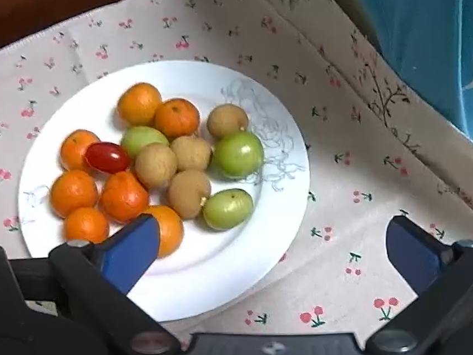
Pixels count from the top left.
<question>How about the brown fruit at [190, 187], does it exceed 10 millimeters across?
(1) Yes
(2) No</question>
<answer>(1)</answer>
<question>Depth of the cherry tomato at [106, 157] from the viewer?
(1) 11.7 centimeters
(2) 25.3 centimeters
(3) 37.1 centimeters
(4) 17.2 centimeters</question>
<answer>(2)</answer>
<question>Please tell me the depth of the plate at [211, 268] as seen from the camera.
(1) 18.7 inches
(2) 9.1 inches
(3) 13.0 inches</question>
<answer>(2)</answer>
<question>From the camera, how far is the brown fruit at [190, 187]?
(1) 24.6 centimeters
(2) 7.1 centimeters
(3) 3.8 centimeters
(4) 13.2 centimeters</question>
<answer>(1)</answer>
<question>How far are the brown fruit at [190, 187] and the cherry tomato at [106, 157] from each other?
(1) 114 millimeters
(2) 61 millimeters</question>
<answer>(2)</answer>
